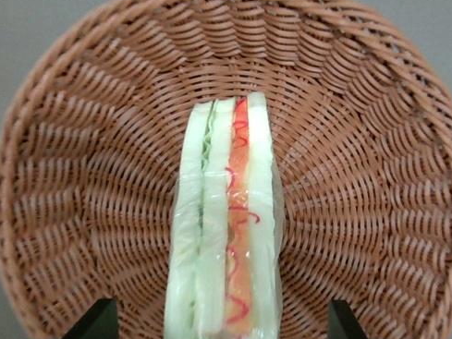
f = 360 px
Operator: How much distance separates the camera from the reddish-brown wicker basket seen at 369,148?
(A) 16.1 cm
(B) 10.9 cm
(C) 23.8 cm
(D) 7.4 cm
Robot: (C)
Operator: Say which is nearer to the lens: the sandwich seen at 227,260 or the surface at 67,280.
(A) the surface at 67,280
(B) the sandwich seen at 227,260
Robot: (B)
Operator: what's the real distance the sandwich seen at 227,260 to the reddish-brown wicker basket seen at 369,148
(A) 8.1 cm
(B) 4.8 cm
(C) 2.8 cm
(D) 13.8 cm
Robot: (D)
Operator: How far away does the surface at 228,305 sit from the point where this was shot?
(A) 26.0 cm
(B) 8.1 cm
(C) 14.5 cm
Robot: (C)
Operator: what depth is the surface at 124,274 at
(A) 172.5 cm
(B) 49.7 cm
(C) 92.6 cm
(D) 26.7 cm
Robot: (D)
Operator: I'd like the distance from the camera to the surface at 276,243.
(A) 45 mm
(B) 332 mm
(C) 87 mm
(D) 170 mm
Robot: (D)
